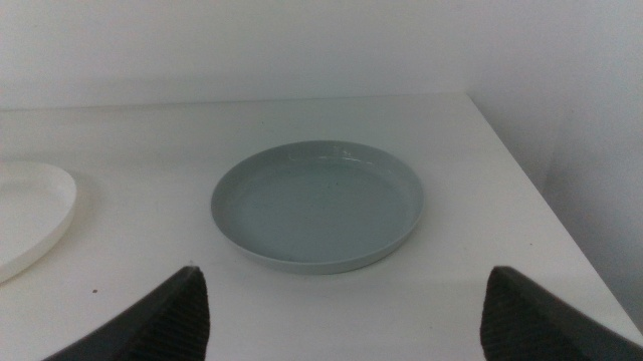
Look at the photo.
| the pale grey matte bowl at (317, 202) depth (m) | 0.410 |
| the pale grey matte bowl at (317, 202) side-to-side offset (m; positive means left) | 0.011 |
